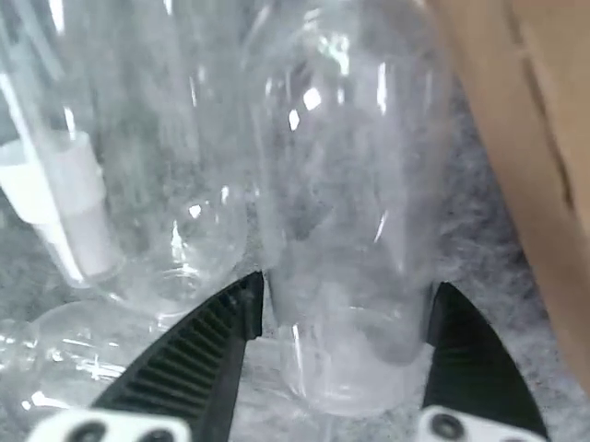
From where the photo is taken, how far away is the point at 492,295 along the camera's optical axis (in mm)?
145

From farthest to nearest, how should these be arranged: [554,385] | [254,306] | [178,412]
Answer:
1. [554,385]
2. [254,306]
3. [178,412]

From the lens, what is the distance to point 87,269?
5.23 inches

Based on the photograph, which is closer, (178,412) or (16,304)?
(178,412)

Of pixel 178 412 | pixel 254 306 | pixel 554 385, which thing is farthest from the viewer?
pixel 554 385

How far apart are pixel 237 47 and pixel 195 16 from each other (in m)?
0.01

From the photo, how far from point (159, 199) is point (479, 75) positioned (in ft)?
0.32

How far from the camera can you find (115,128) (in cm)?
11.9

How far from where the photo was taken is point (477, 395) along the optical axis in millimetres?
83

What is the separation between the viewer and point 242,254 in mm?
139

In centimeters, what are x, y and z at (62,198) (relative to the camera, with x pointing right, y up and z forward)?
(-6.3, 0.6, 11.6)

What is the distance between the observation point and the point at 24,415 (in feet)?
0.62

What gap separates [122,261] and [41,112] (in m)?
0.05

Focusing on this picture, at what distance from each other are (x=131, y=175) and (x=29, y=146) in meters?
0.03

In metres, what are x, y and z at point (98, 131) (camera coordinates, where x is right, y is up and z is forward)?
(-0.055, 0.025, 0.120)

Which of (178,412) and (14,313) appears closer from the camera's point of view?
(178,412)

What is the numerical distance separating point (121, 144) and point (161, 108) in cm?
1.7

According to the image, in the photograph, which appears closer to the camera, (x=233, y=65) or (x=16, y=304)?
(x=233, y=65)

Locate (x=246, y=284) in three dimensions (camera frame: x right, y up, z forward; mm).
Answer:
(-13, -20, 124)

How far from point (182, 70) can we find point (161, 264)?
65 millimetres

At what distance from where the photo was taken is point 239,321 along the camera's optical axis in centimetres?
11.4

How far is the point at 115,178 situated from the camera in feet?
0.42

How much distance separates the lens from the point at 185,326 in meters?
0.10
